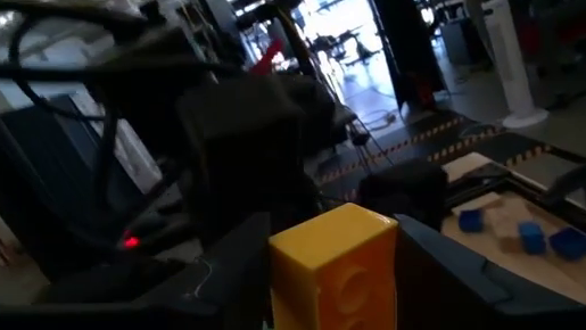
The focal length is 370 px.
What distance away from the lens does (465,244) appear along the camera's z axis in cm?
55.5

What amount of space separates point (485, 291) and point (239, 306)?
44 mm

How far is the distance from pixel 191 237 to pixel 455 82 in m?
3.95

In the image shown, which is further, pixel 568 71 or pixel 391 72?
pixel 391 72

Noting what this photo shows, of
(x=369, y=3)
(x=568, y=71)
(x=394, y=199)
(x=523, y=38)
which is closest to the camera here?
(x=394, y=199)

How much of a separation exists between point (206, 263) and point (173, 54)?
0.489 ft

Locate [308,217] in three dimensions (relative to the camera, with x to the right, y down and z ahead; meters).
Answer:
(0.008, 0.026, 0.181)

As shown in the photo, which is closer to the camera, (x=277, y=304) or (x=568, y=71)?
(x=277, y=304)

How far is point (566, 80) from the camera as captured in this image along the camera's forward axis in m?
2.89

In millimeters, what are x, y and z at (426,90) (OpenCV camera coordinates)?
(1334, -745, 3662)

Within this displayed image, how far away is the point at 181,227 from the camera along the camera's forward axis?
969 millimetres

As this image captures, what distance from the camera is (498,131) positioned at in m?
2.68

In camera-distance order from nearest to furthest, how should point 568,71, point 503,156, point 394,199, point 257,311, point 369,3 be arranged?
1. point 257,311
2. point 394,199
3. point 503,156
4. point 568,71
5. point 369,3

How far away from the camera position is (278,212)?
0.18 m

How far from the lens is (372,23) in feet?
13.07

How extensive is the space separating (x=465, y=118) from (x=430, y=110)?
52.9cm

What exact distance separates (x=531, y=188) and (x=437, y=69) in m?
3.37

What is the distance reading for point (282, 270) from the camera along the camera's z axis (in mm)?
92

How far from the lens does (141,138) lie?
0.20 m

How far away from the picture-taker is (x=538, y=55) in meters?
2.75

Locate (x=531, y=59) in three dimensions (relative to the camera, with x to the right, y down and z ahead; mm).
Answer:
(1841, -811, 2788)

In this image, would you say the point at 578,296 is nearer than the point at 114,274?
No

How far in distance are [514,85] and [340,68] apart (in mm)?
1978
